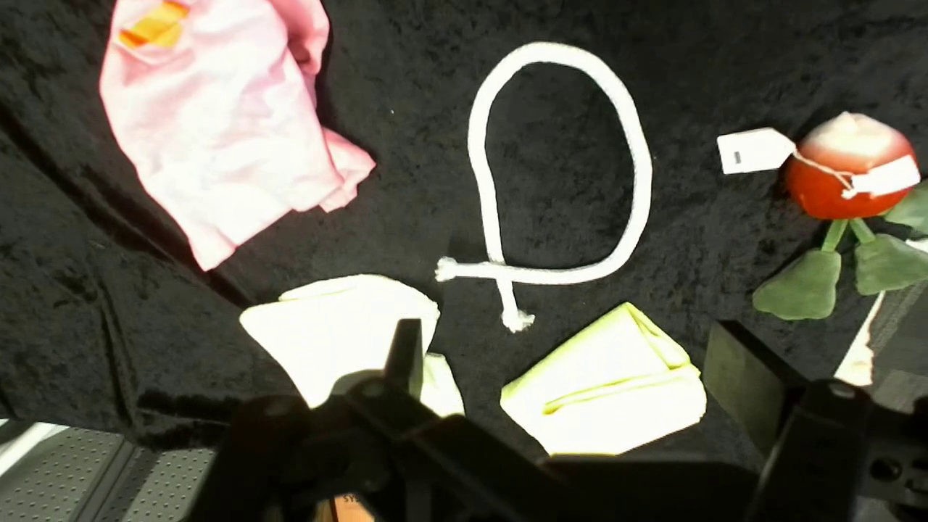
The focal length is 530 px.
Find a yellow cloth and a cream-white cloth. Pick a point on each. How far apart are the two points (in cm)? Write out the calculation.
Yellow cloth: pixel (601, 399), depth ≈ 53.1 cm
Cream-white cloth: pixel (341, 326), depth ≈ 53.6 cm
Difference across the image ≈ 27.1 cm
Depth difference = 53.6 - 53.1 = 0.5 cm
Total distance = √(difference across the image² + depth difference²) = √(27.1² + 0.5²) = 27.1 cm
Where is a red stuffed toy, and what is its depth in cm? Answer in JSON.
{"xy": [833, 159], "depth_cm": 37.3}
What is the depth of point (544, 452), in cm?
60.9
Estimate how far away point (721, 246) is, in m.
0.475
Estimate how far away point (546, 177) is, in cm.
45.5
